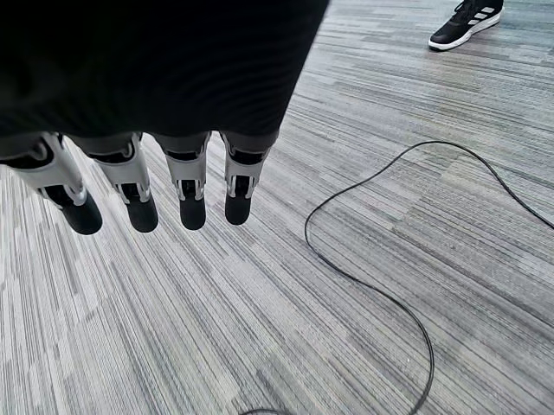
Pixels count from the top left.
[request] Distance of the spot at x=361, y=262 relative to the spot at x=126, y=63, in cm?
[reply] Approx. 64 centimeters
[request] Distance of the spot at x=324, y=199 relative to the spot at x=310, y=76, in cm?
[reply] Approx. 60 centimeters
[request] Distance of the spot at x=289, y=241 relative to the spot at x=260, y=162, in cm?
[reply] Approx. 60 centimeters
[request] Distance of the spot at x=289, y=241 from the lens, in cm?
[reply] Approx. 71 centimeters
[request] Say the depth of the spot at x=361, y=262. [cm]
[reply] Approx. 62 centimeters
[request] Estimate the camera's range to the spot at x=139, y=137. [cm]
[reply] Approx. 11 centimeters
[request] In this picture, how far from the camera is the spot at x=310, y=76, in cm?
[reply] Approx. 107 centimeters
